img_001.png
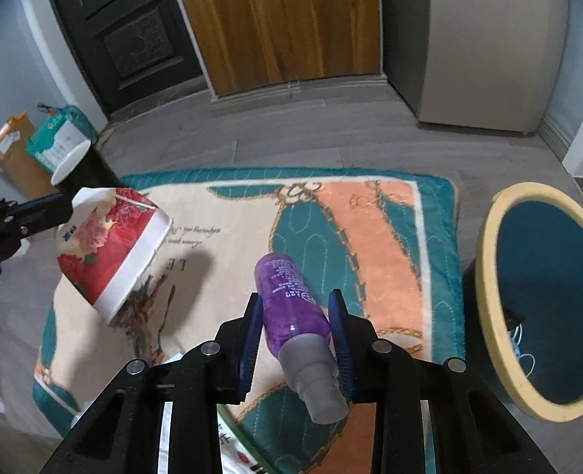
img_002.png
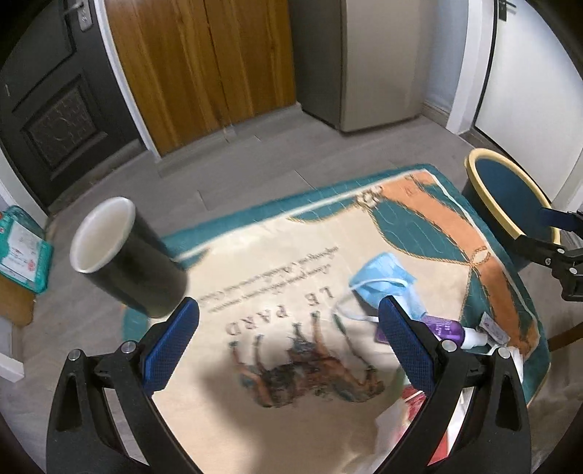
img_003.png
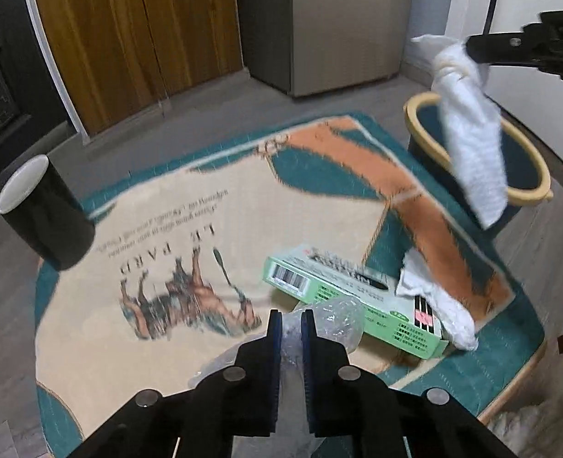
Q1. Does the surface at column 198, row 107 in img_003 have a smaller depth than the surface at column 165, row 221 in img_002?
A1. no

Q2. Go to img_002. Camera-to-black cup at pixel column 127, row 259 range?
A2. ~14.3 centimetres

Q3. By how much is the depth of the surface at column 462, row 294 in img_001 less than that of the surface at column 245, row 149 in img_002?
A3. 60.1 centimetres

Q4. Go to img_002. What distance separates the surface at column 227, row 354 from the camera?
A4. ~18.8 centimetres

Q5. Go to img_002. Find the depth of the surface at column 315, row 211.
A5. ~27.5 centimetres

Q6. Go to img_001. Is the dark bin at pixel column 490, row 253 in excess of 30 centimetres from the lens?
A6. no

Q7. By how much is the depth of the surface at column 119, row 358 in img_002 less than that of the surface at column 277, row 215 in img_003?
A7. 23.7 centimetres

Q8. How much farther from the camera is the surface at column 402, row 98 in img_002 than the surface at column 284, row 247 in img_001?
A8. 49.5 centimetres

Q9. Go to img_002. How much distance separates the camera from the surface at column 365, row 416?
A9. ~14.4 centimetres

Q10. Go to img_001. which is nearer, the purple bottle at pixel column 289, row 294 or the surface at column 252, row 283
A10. the purple bottle at pixel column 289, row 294

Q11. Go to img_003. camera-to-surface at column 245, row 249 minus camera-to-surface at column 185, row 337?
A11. ~5.2 centimetres

